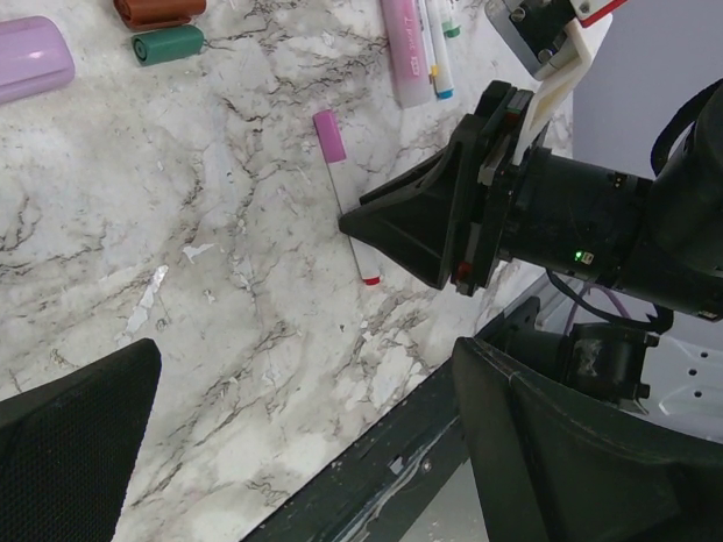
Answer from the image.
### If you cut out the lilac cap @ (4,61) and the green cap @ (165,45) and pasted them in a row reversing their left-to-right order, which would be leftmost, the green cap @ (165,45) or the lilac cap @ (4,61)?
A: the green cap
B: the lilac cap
A

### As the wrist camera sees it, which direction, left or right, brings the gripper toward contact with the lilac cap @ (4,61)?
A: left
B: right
A

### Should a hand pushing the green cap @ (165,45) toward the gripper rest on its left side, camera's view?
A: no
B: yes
B

